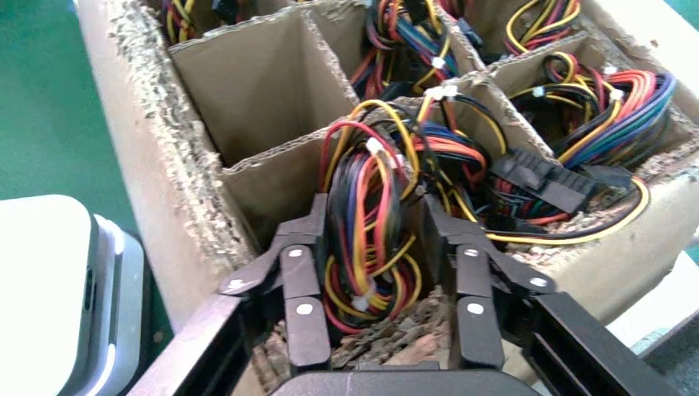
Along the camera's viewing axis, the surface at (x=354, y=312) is sixteen centimetres out.
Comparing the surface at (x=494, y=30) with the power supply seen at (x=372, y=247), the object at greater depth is the surface at (x=494, y=30).
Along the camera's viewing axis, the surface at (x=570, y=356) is eight centimetres out.
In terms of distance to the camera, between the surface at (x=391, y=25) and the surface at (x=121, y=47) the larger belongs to the surface at (x=391, y=25).
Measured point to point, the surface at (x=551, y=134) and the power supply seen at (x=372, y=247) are fourteen centimetres apart.
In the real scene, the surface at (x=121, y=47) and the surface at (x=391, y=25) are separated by fourteen centimetres, point to point.
